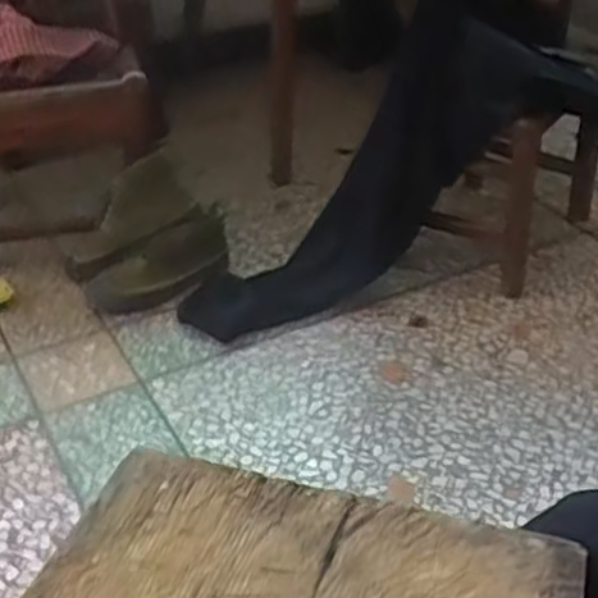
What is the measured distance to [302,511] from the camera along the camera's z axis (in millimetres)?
567

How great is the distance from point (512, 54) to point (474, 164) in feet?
0.681

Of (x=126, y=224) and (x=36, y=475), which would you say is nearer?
(x=36, y=475)

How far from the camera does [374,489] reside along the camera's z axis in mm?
1093

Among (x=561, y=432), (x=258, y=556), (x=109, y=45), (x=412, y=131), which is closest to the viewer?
(x=258, y=556)

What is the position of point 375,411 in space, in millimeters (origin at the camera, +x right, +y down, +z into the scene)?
(109, 159, 1198)

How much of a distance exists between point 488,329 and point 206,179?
629 millimetres

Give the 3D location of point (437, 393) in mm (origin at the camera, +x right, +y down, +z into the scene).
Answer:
(200, 137, 1220)

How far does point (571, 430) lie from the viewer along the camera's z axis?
1.147 metres

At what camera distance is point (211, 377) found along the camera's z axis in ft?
4.217

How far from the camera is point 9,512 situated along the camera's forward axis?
3.578ft

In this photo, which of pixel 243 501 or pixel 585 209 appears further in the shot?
pixel 585 209

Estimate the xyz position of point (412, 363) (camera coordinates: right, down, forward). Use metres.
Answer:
(0.170, 0.095, 1.262)

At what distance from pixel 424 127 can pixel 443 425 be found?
46.1cm

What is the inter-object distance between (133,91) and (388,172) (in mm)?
426

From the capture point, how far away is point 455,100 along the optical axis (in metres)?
1.258

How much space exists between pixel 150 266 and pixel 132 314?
83mm

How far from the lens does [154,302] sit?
4.808ft

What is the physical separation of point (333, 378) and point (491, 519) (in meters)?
0.323

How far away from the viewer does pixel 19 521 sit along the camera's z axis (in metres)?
1.079

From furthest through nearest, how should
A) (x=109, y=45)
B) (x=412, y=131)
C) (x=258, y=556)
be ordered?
(x=109, y=45)
(x=412, y=131)
(x=258, y=556)

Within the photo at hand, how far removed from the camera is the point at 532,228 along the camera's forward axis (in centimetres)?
146.9
